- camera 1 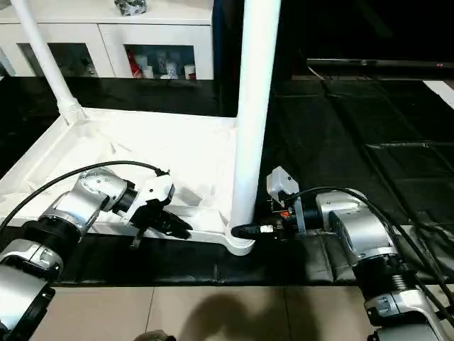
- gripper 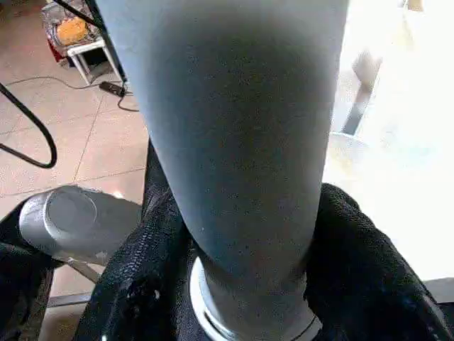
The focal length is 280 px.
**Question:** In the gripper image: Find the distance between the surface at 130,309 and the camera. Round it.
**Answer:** Around 6 cm.

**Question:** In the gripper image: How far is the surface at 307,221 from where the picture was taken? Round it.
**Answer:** Estimated at 8 cm.

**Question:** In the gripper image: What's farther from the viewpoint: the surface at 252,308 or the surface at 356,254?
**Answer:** My answer is the surface at 252,308.

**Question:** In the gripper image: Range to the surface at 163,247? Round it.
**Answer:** It's 8 cm away.

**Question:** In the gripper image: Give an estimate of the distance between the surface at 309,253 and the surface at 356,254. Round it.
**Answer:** Approximately 2 cm.

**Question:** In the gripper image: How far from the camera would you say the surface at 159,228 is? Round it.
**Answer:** 8 cm, roughly.

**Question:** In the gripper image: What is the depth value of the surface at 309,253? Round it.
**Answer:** Estimated at 9 cm.

